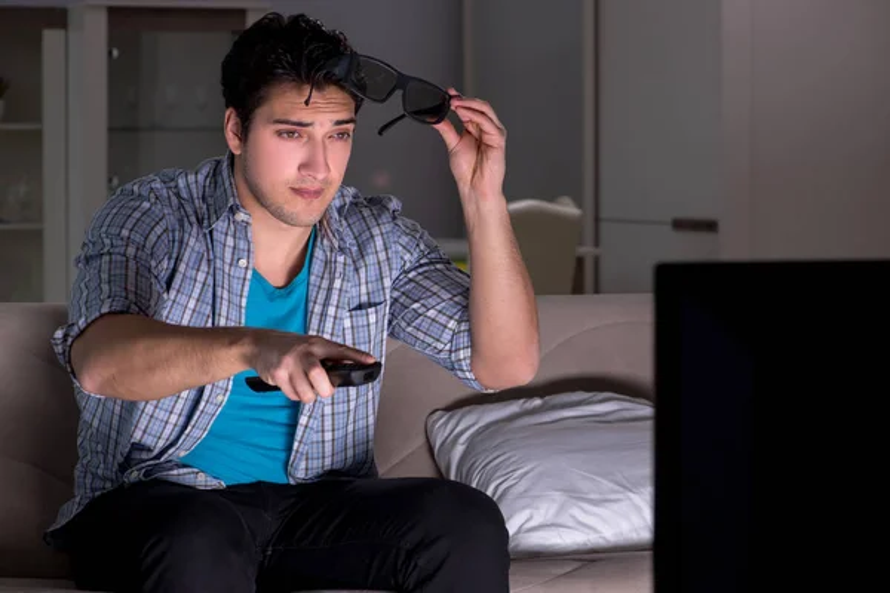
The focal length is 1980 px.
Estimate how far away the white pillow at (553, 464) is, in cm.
283.8
